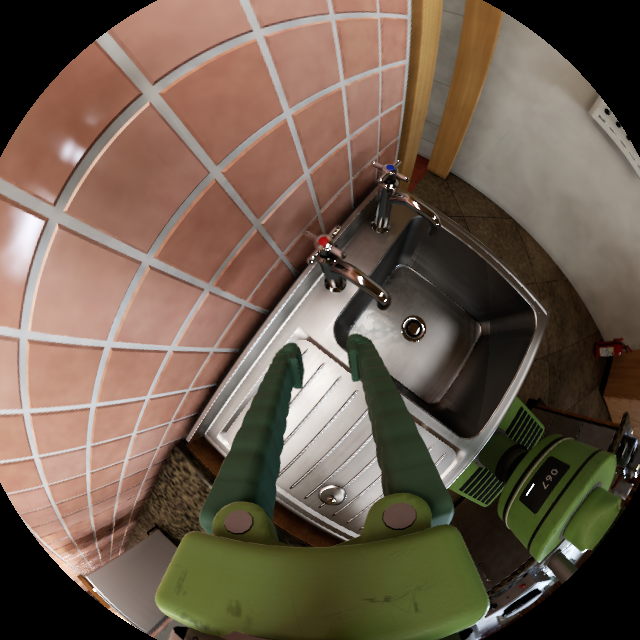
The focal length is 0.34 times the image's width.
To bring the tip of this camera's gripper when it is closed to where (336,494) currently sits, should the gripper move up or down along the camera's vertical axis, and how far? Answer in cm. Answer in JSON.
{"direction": "down", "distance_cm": 36.4}

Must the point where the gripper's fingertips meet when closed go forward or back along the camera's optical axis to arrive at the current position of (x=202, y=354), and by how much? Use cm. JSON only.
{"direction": "forward", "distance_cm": 8.6}

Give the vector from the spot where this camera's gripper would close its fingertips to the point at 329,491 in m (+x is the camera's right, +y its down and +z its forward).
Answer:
(0.017, 0.356, 0.161)

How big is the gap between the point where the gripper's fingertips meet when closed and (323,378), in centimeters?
22.6

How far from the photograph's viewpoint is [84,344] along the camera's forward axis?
11.6 cm

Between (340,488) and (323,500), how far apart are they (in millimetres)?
57

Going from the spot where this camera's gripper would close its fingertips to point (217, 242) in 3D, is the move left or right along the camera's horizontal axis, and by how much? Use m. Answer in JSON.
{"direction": "left", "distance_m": 0.118}

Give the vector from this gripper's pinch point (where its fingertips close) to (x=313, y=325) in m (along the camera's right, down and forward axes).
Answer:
(-0.019, -0.029, 0.223)

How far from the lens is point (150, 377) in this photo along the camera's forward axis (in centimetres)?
22.7

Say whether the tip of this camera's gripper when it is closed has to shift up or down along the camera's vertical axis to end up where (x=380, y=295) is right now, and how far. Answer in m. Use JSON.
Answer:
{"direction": "up", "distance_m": 0.077}

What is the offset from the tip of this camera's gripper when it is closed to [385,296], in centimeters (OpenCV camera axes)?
(9.1, -7.6, 7.8)

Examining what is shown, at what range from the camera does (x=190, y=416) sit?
15.89 inches

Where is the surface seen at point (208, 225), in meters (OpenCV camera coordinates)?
(-0.112, -0.095, 0.183)

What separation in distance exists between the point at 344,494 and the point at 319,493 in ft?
0.193

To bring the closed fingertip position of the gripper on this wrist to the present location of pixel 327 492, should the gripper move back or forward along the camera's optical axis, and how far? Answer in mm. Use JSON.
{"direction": "forward", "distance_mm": 161}

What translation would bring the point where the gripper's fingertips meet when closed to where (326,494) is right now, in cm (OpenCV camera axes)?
(1.0, 36.6, 16.0)

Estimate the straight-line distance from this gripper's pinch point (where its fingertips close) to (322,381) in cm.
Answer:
22.8

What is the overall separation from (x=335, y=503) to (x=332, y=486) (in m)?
0.055

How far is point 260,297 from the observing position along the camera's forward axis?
369 mm

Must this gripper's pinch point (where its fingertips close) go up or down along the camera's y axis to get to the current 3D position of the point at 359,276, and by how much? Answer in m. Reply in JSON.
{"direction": "up", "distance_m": 0.105}
